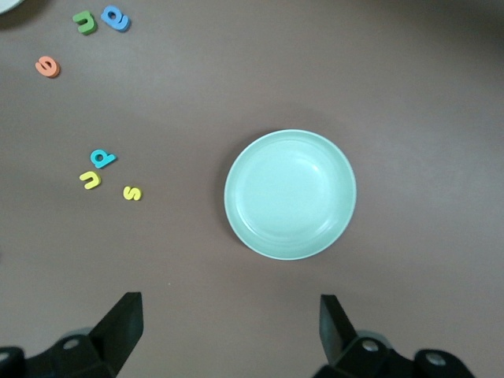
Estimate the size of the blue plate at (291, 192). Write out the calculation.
Physical size ≈ 19.8 cm
Edge pixels: (224, 194), (355, 194)
Size in pixels = 355 − 224 = 131 px
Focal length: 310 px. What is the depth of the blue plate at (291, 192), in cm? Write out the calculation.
Depth = focal length × physical size / size in pixels = 310 × 19.8 / 131 = 46.9 cm
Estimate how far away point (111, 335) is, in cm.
11.7
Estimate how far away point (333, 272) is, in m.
0.505
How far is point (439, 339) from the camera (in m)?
0.539
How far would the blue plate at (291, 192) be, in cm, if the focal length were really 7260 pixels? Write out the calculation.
Depth = focal length × physical size / size in pixels = 7260 × 19.8 / 131 = 1097.3 cm
